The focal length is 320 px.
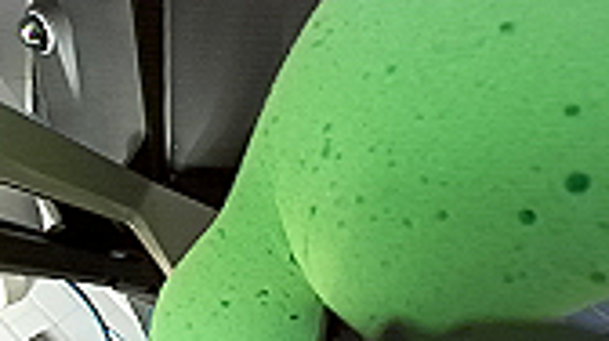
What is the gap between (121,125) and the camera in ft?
1.34

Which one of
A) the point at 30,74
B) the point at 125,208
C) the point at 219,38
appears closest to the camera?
the point at 125,208

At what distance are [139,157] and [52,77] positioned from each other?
0.661ft

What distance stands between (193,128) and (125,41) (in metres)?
0.13

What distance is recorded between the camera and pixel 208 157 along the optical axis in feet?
1.29

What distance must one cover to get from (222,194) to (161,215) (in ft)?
0.50

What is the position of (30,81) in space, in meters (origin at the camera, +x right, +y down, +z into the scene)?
(-0.803, -0.278, 0.951)

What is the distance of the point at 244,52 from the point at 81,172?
219 mm

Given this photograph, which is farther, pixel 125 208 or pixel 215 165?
pixel 215 165

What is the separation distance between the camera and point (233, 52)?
0.35 meters

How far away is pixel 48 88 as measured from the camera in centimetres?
46.1

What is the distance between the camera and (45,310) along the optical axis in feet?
3.36

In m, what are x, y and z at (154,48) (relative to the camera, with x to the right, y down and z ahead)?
(-0.171, -0.150, 0.381)

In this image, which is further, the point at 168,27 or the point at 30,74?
the point at 30,74

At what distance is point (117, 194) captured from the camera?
7.83 inches

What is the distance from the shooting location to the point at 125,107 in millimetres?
398

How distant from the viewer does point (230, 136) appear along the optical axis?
373 mm

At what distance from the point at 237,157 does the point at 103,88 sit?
8.11 inches

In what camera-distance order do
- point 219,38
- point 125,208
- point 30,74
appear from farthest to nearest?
point 30,74 → point 219,38 → point 125,208

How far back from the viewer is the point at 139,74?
0.37 m

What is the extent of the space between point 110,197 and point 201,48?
237mm

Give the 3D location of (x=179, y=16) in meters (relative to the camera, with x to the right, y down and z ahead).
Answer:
(-0.139, -0.188, 0.378)

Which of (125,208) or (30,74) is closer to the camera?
(125,208)
